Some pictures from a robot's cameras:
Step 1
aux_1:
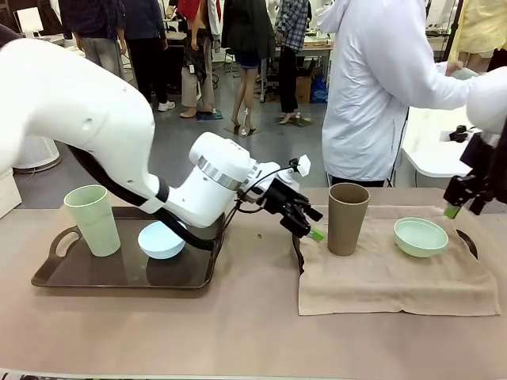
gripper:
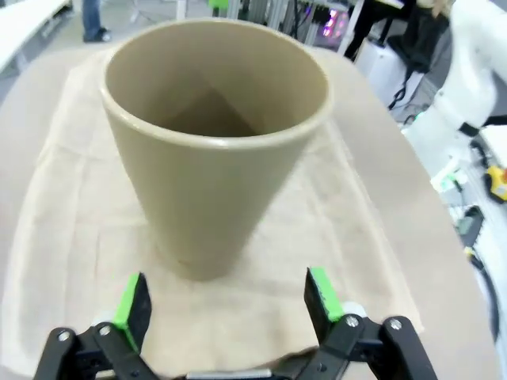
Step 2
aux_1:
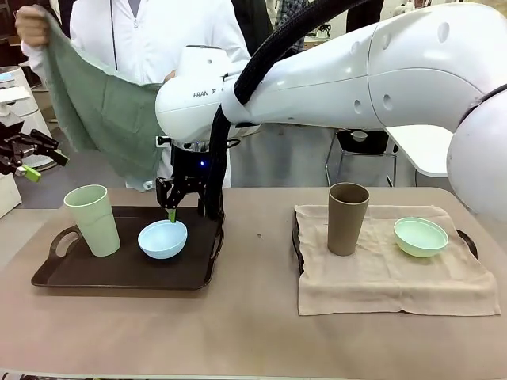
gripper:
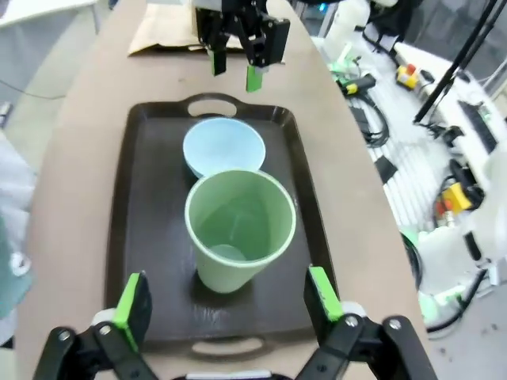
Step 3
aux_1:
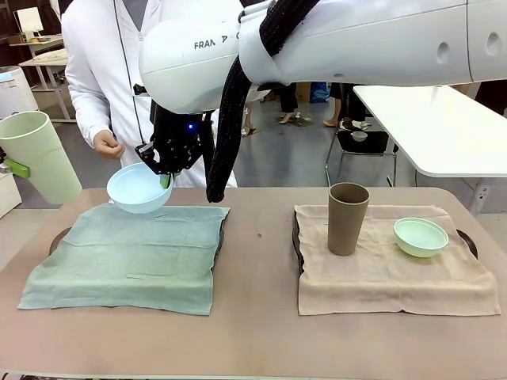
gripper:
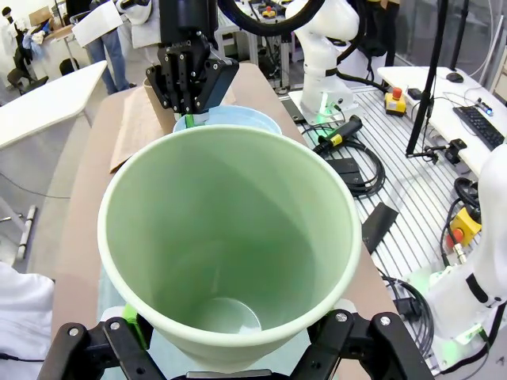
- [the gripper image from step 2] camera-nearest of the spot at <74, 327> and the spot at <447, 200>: the spot at <74, 327>
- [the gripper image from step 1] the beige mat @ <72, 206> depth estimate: 23 cm
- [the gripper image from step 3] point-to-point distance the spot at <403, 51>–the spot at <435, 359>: 368 cm
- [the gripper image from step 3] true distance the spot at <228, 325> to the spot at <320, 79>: 88 cm
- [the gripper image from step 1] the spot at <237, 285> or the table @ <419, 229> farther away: the table @ <419, 229>
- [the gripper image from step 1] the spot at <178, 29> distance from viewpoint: 11 cm
